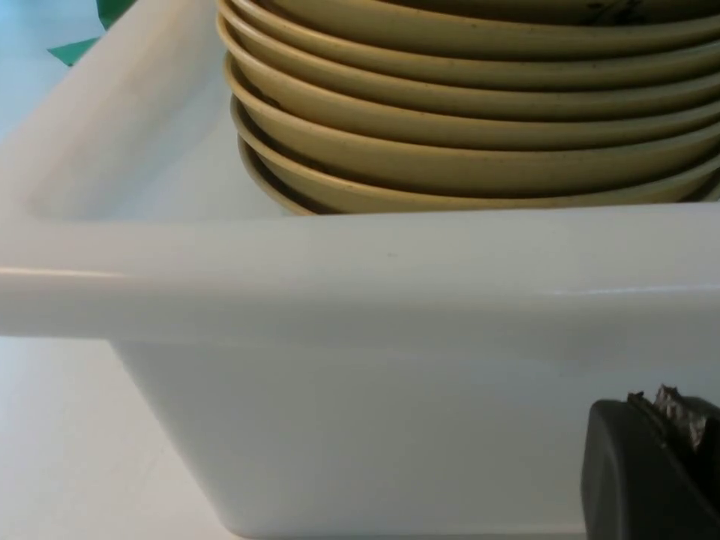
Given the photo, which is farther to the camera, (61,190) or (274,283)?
(61,190)

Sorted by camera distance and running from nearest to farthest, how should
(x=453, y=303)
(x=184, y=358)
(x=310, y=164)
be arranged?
(x=453, y=303)
(x=184, y=358)
(x=310, y=164)

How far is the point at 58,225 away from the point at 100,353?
7.98 inches

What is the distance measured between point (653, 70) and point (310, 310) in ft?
0.425

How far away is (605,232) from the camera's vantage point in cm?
12.7

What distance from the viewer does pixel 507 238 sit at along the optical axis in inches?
5.01

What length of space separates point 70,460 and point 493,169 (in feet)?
0.663

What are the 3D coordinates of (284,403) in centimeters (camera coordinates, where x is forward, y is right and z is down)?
(17.5, -1.9, 3.5)

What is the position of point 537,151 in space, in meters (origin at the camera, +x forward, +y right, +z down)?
(0.197, 0.052, -0.035)

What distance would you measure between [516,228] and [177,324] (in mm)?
66

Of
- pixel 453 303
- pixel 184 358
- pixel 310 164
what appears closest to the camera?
pixel 453 303

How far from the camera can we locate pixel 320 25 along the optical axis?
0.652 ft

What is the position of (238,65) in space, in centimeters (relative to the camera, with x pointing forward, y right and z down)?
(23.1, -4.0, -6.9)

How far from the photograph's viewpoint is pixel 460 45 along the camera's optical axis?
18.4 centimetres

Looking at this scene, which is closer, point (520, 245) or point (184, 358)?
point (520, 245)

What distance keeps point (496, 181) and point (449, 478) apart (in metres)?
0.090

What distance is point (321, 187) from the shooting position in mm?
221

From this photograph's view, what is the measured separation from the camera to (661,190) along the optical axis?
0.697 ft

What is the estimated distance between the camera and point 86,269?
12.9 cm

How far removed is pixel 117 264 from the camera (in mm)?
129

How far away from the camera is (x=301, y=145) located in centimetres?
22.0

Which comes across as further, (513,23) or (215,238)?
(513,23)

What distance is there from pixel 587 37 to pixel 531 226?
7.8 cm
